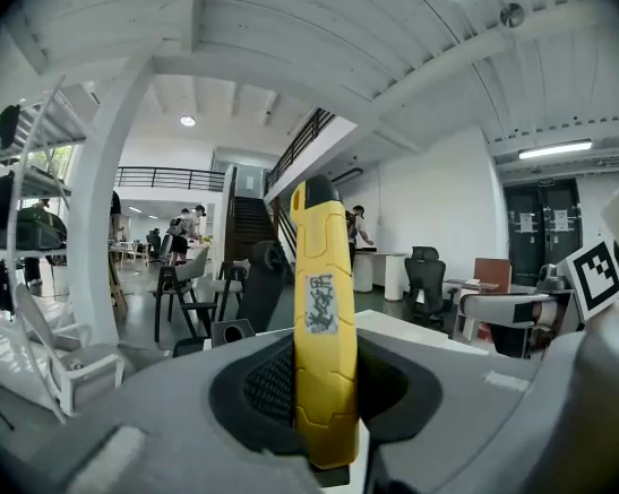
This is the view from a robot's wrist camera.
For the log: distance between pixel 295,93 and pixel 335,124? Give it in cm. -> ~103 centimeters
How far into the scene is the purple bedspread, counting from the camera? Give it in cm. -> I'd need a view that shows the purple bedspread, and this one doesn't.
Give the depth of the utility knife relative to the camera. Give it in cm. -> ~8 centimeters
